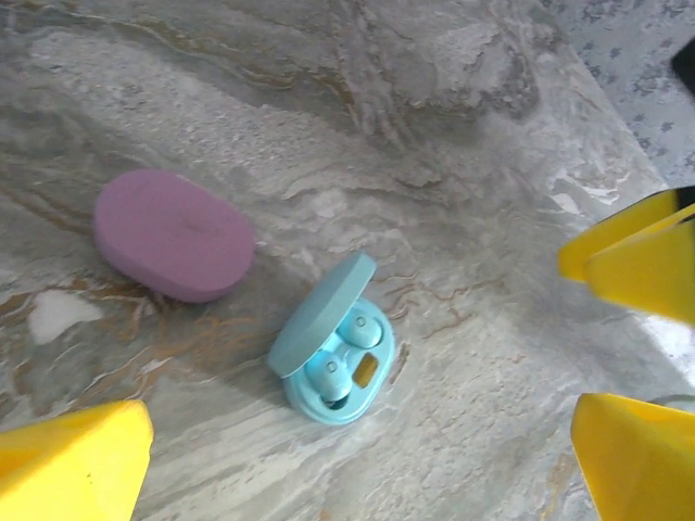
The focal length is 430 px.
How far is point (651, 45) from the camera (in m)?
0.513
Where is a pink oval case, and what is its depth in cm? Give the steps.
Position in the image: (165, 232)
Edges: (99, 195), (242, 275)
Apparent size = √((242 − 99)² + (275 − 195)²) = 164 px
Real size ≈ 5.8 cm
Distance = focal length × real size ÷ apparent size = 430 × 5.8 ÷ 164 = 15.2 cm
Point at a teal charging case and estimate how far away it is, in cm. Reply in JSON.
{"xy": [331, 353], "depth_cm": 17.6}
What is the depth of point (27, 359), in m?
0.143
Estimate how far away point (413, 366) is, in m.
0.222
